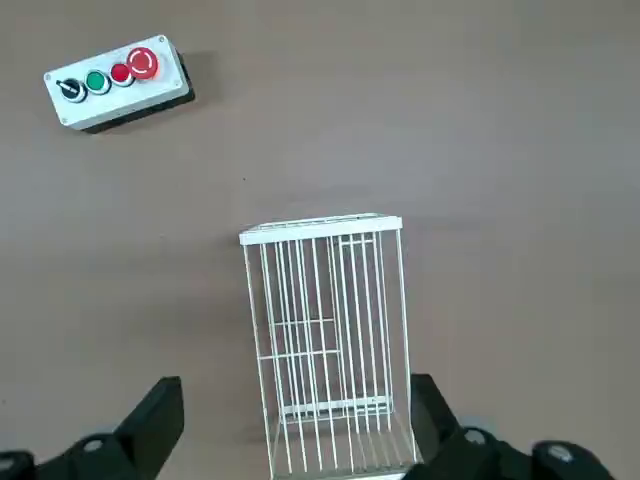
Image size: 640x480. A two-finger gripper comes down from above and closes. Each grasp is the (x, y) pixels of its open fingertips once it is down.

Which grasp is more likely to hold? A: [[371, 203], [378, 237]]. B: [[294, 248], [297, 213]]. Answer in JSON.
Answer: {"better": "B", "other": "off_balance"}

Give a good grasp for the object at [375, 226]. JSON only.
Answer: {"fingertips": [[319, 214], [322, 244]]}

